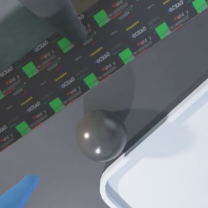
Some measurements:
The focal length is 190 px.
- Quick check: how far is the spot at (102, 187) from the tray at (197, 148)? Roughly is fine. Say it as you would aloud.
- fifteen centimetres
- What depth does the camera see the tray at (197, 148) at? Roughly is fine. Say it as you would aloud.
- twenty-nine centimetres
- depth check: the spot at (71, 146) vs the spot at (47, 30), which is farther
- the spot at (47, 30)
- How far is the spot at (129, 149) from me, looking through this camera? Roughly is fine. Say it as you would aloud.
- twenty-nine centimetres
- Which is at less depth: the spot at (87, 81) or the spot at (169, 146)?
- the spot at (169, 146)
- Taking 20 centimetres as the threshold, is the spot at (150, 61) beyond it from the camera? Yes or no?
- yes
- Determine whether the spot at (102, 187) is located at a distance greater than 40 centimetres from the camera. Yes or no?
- no
